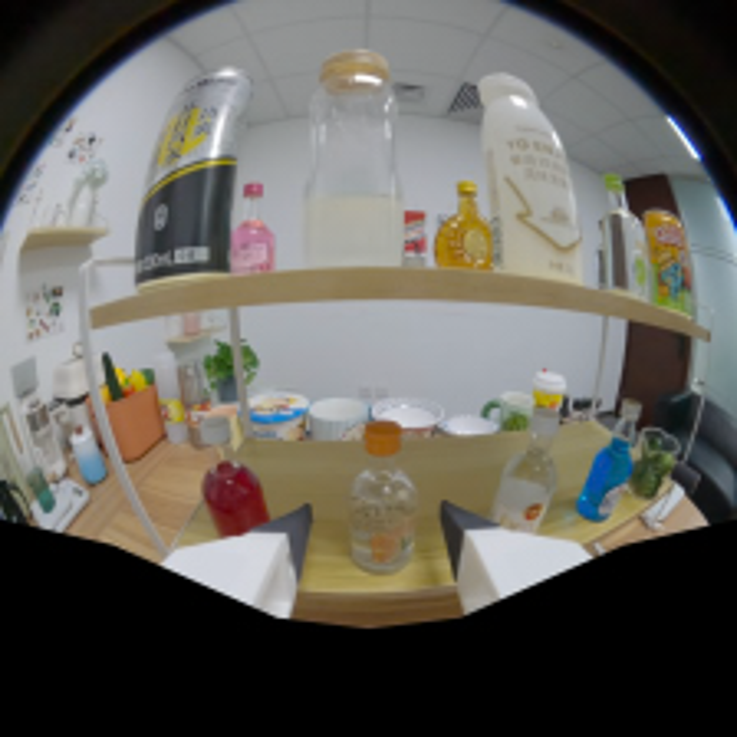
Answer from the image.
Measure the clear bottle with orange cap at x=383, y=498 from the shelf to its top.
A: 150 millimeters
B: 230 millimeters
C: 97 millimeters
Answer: C
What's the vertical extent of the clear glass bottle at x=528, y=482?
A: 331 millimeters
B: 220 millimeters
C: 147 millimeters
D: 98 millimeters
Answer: D
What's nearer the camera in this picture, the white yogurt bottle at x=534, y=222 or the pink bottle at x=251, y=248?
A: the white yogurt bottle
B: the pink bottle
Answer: A
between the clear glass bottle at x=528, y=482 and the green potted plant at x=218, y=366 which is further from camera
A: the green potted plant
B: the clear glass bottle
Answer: A
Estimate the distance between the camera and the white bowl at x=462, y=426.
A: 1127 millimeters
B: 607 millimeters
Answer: B
